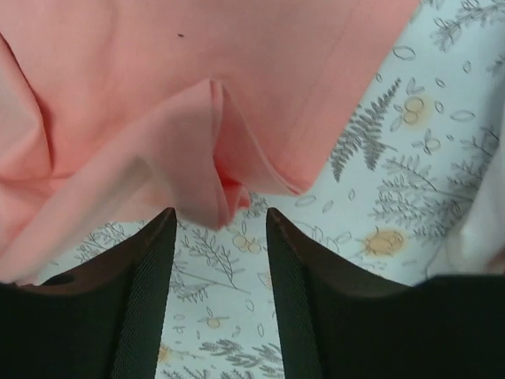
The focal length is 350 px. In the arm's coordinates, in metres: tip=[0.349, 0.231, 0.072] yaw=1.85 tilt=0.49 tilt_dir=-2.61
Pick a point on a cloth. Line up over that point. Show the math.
Cloth: at (118, 87)
Going straight down, the gripper lands at: (231, 178)
Gap right in the image: about -0.063 m
Gap up in the image: about 0.044 m
Image right, in the arm's axes = (cos(yaw), sin(yaw)) = (cos(1.85), sin(1.85)) = (-0.276, 0.961)
Image up, in the arm's axes = (-sin(yaw), cos(yaw)) = (-0.961, -0.276)
Move = gap right * image right + gap up * image up = -0.063 * (-0.276, 0.961) + 0.044 * (-0.961, -0.276) = (-0.025, -0.073) m
Target = tip + move = (0.349, 0.231) + (-0.025, -0.073) = (0.324, 0.158) m
Distance to move = sqrt((-0.025)^2 + (-0.073)^2) = 0.077 m
Lined up to begin with (within 0.02 m)? 0.077 >= 0.02, so no
